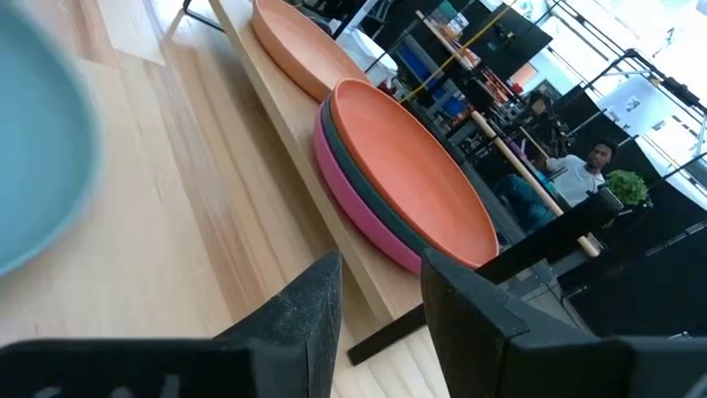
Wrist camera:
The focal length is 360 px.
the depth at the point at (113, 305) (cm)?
The point at (113, 305) sits 16.1 centimeters from the camera.
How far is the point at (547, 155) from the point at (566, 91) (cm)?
Taking depth into account, the point at (547, 155) and the point at (566, 91) are 79.5 centimeters apart.
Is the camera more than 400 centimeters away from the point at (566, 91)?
nope
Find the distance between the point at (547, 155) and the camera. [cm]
In this image, the depth of the point at (547, 155) is roughly 228.6 centimeters.
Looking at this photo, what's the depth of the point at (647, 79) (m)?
From the viewpoint of this photo, the point at (647, 79) is 2.453 meters away.
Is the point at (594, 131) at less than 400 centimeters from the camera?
yep
